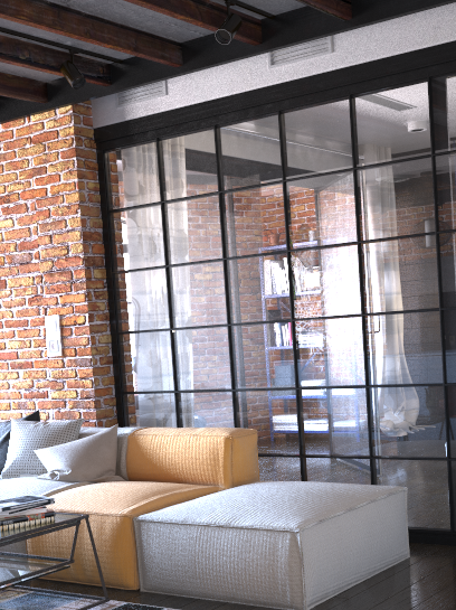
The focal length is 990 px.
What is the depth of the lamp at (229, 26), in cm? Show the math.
Edge pixels: (230, 4), (217, 42)
Physical span ≈ 19.0 cm
Span in pixels = √((230 − 217)² + (42 − 4)²) = 40 px
Depth = focal length × physical span ÷ span in pixels = 990 × 19.0 ÷ 40 = 470.2 cm
